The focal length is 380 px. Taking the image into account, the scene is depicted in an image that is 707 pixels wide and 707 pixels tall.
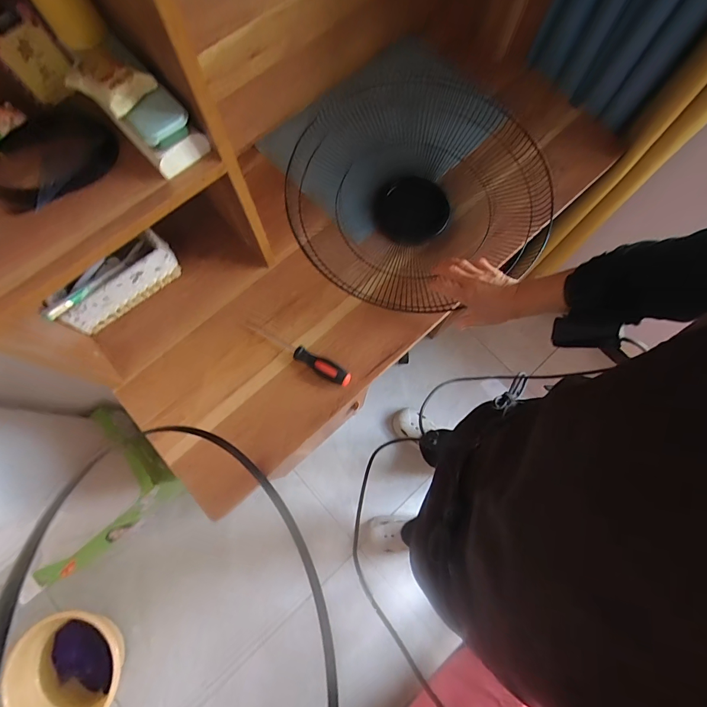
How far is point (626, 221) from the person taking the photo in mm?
880

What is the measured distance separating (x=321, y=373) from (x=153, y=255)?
318 mm

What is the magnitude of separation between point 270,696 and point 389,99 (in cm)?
157.8

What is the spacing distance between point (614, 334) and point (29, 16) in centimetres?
69.1

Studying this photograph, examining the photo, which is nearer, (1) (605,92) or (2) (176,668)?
(1) (605,92)

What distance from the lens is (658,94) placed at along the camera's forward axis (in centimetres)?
67.9

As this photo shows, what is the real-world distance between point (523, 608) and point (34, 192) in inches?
24.16

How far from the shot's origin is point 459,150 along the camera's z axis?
0.721m

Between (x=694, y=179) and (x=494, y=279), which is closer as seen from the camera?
(x=494, y=279)

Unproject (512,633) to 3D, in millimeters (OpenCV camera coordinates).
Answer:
(116, 205, 276)

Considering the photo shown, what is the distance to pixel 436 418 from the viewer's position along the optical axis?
1.264m

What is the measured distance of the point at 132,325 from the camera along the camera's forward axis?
2.136 feet

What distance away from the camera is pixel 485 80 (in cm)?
74.3

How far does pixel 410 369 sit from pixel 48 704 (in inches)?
54.97

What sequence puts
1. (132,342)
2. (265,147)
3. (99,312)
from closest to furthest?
(99,312) → (132,342) → (265,147)

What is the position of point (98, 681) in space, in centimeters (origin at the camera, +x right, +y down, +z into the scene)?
(-72.7, 93.5, 107.8)

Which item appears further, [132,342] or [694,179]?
[694,179]

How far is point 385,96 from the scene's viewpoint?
702 millimetres

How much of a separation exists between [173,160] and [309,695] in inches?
56.08

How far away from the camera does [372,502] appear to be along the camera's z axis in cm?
126.9

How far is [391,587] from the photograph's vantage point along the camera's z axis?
3.906 ft

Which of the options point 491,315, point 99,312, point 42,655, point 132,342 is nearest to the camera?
point 491,315

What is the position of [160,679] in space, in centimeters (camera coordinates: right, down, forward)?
(-57.1, 96.2, 111.5)
